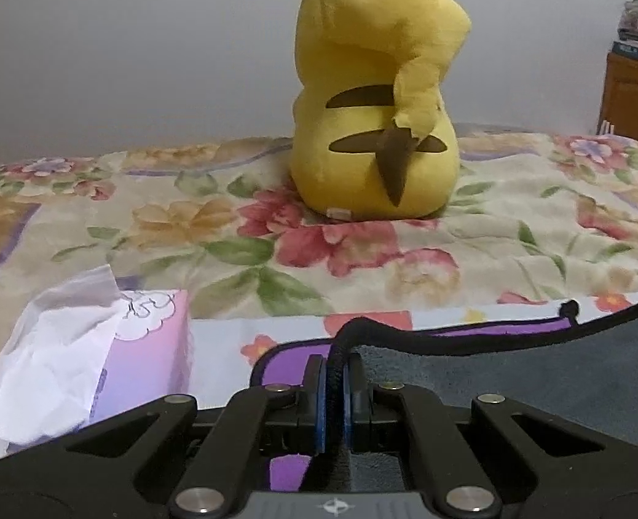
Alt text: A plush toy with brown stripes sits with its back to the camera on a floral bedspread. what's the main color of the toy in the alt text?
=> Yellow
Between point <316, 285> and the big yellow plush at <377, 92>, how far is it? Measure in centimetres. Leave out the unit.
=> 25.3
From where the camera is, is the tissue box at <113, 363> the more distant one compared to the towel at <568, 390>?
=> Yes
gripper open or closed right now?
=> Closed, pinching some cloth
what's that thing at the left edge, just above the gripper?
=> It's a pink and purple tissue box with a white tissue sticking out.
